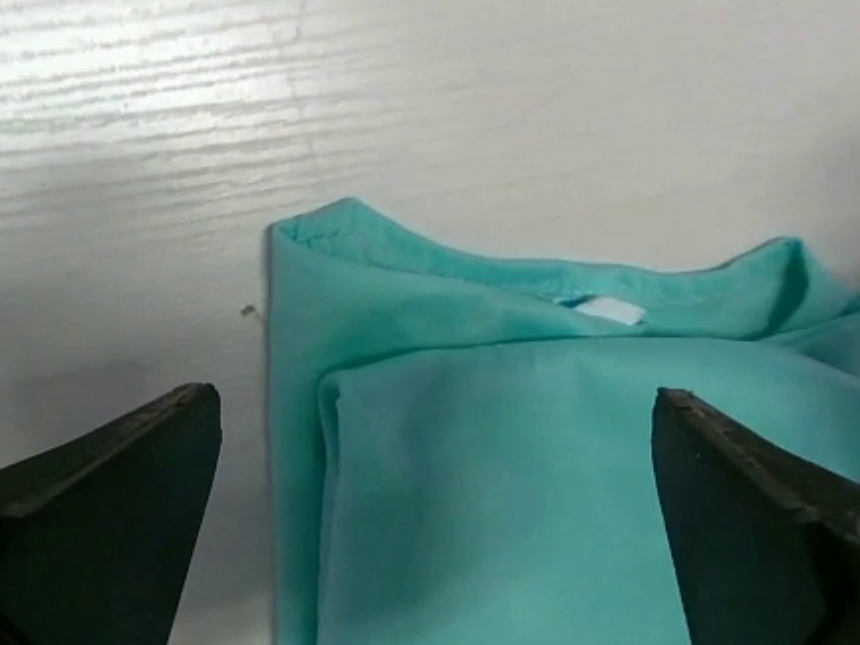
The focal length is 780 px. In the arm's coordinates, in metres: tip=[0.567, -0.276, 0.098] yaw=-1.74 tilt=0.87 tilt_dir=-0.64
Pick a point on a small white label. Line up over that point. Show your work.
Small white label: at (604, 310)
Where the gripper would land: (319, 347)
Error right in the image ≈ 0.097 m
Error up in the image ≈ 0.004 m
Image right, in the arm's axes = (cos(yaw), sin(yaw)) = (cos(-1.74), sin(-1.74)) = (-0.168, -0.986)
Image up, in the arm's axes = (-sin(yaw), cos(yaw)) = (0.986, -0.168)
Move = error right · image right + error up · image up = 0.097 · (-0.168, -0.986) + 0.004 · (0.986, -0.168) = (-0.012, -0.096) m
Target = tip + move = (0.567, -0.276) + (-0.012, -0.096) = (0.555, -0.372) m
Distance to move = √((-0.012)² + (-0.096)²) = 0.097 m
Lined up already (within 0.02 m)? 0.097 ≥ 0.02, so no
